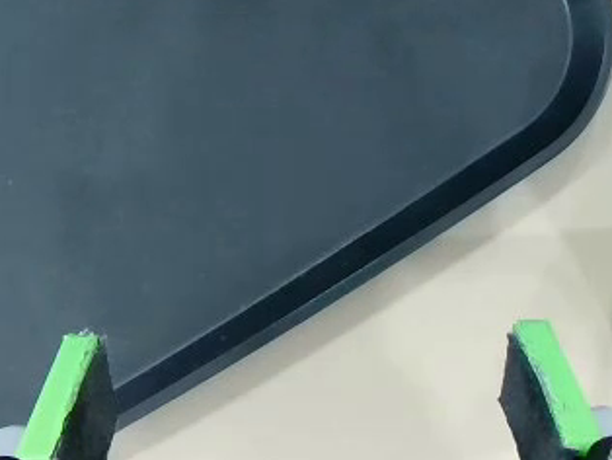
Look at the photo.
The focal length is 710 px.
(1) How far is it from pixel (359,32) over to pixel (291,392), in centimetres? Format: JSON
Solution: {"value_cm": 13.4}
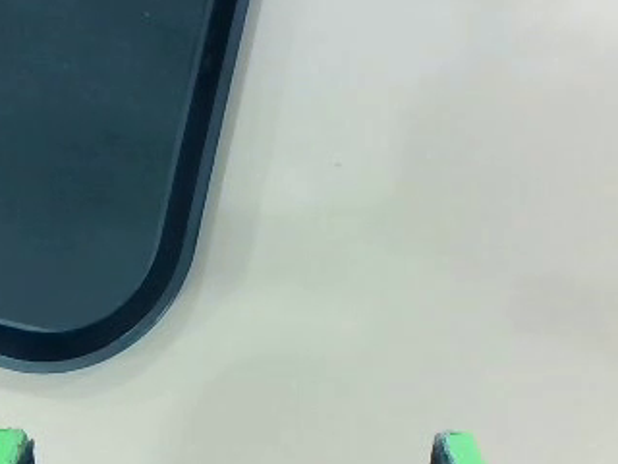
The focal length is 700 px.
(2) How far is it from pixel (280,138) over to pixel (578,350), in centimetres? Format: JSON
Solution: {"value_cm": 16.4}
